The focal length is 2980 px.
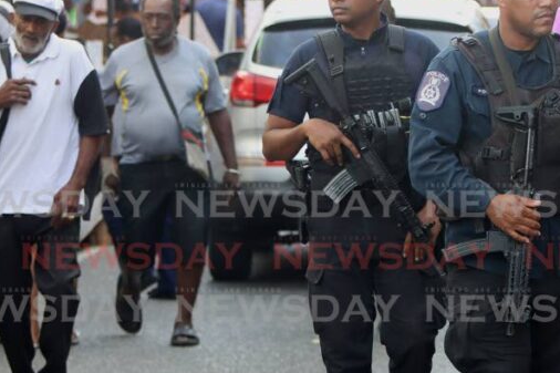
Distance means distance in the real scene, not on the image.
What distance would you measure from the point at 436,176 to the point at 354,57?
1415 millimetres

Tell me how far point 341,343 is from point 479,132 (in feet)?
4.29

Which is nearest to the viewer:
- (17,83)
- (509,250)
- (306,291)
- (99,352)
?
(509,250)

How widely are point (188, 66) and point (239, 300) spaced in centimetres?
332

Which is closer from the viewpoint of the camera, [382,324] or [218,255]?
[382,324]

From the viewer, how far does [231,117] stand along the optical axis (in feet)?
64.7

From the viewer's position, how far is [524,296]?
9.23 metres

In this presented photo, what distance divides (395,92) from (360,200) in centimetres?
43

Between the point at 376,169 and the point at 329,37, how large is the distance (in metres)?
0.59

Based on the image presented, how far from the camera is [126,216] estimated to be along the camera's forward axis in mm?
16645

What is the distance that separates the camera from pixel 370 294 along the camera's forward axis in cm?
1053

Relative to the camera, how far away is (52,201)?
43.1ft

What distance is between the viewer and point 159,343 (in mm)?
17039

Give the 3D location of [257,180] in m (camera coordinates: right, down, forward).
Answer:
(-0.15, -0.04, 19.53)

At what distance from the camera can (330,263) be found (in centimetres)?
1050

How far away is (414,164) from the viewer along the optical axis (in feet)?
30.7

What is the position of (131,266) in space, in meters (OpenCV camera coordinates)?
(-0.83, 0.44, 16.63)

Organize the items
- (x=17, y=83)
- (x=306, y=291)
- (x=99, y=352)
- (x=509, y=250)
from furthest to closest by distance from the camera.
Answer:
(x=306, y=291) > (x=99, y=352) > (x=17, y=83) > (x=509, y=250)

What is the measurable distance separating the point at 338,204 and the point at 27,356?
3448 mm

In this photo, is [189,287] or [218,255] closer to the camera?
[189,287]

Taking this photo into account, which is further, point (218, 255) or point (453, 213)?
point (218, 255)

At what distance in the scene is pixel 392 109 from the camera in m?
10.5

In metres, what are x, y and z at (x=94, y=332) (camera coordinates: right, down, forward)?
(-1.11, 0.87, 17.81)
